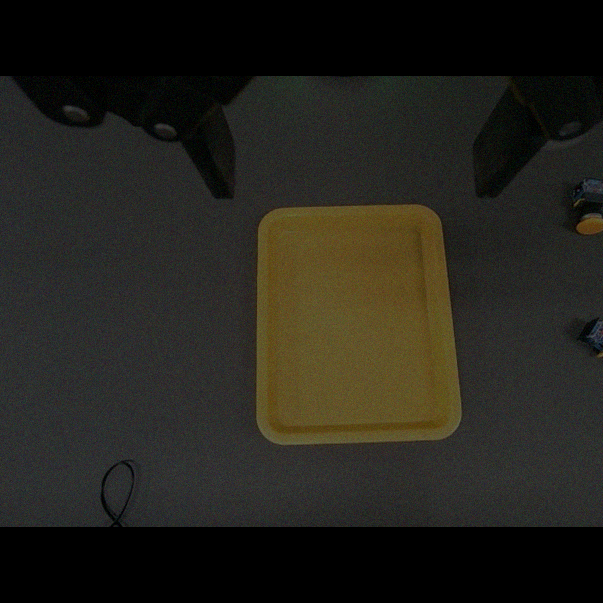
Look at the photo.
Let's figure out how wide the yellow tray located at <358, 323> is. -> About 26.6 cm.
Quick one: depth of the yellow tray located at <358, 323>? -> About 58.2 cm.
